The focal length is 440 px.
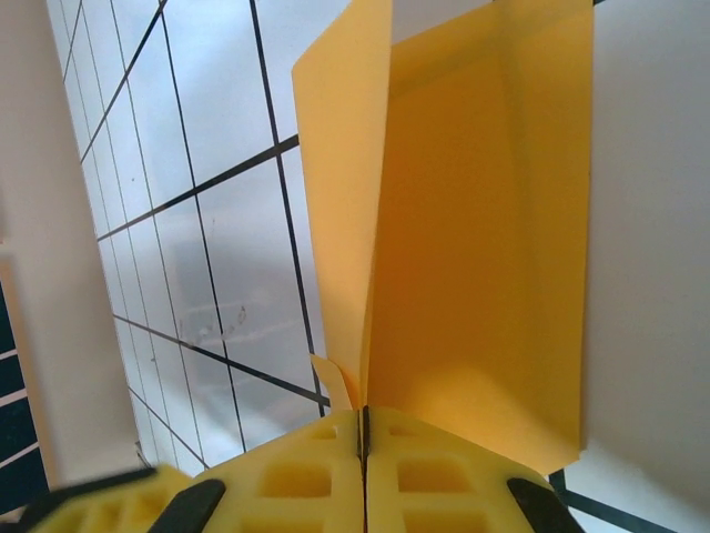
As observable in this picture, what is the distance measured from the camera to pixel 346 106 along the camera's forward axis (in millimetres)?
119

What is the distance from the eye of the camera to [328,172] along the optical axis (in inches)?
5.36

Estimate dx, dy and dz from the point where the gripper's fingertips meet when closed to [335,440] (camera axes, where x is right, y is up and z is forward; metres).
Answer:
(-0.005, 0.005, -0.018)

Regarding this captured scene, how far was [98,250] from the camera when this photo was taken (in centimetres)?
59.3

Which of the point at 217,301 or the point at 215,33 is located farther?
the point at 217,301

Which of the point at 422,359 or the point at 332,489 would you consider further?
the point at 422,359

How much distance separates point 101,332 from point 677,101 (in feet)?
2.202

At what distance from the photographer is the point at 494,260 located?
0.098 metres

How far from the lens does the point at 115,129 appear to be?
1.219 feet

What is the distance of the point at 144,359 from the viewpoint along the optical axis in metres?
0.461

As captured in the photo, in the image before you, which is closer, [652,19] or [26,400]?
[652,19]

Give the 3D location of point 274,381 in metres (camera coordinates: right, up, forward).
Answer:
(-0.038, -0.053, 0.210)

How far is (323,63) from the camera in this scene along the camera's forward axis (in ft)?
0.421

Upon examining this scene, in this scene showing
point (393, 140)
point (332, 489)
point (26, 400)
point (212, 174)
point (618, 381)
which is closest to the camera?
point (332, 489)

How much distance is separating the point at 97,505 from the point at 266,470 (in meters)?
0.091

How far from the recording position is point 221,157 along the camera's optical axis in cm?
21.1

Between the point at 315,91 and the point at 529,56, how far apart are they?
0.069 m

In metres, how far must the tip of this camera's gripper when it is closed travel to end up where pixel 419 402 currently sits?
0.035

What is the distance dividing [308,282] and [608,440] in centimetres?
11.0

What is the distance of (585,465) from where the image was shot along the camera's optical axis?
9.3 cm

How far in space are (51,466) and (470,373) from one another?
0.672m

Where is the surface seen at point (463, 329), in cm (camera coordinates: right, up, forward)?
(2.7, -1.4, 10.8)

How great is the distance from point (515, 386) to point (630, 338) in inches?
1.07

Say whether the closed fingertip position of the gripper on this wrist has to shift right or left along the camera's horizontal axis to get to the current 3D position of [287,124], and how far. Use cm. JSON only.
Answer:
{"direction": "left", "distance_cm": 2.6}

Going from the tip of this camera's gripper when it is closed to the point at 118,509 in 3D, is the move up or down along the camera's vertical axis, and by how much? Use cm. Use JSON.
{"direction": "down", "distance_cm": 3.4}

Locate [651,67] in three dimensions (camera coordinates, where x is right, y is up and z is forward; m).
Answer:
(0.048, 0.033, 0.071)

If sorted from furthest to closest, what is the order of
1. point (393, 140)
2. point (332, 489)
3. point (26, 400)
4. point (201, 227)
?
point (26, 400) → point (201, 227) → point (393, 140) → point (332, 489)
